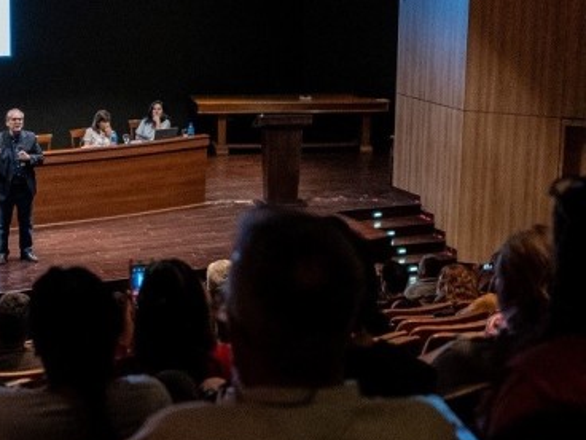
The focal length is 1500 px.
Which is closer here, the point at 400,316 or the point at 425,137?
the point at 400,316

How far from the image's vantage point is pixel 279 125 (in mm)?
12516

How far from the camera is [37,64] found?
54.3ft

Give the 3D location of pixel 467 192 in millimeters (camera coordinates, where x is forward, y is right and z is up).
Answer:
(13268, 1525, 244)

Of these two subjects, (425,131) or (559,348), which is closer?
(559,348)

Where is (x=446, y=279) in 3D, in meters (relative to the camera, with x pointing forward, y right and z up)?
(7.13, 0.72, -0.28)

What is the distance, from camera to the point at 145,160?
14351mm

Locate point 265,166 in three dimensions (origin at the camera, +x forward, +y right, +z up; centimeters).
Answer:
(1293, -24, 46)

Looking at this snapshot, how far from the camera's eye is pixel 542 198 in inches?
522

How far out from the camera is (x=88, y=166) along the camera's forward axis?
14.0m

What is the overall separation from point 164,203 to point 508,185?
11.2 feet

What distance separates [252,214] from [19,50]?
48.1ft

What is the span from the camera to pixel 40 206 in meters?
13.9

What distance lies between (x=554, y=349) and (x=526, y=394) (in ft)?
0.27

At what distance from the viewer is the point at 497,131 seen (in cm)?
1315

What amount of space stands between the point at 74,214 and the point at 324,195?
8.13ft

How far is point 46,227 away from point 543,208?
14.8ft

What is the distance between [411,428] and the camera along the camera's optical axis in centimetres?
206

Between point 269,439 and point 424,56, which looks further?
point 424,56

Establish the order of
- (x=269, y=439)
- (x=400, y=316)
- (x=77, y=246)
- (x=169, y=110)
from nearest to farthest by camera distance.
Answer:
(x=269, y=439)
(x=400, y=316)
(x=77, y=246)
(x=169, y=110)

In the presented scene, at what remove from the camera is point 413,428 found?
2065 millimetres

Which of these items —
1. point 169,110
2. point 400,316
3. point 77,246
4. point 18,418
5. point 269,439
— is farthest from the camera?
point 169,110

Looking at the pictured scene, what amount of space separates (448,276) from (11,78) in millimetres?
10212
